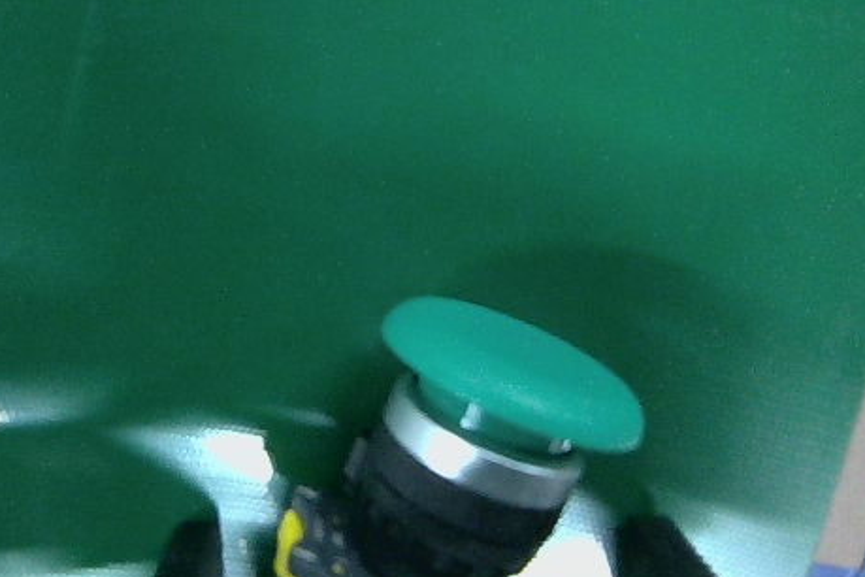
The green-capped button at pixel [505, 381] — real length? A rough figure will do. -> Approximately 4 cm.
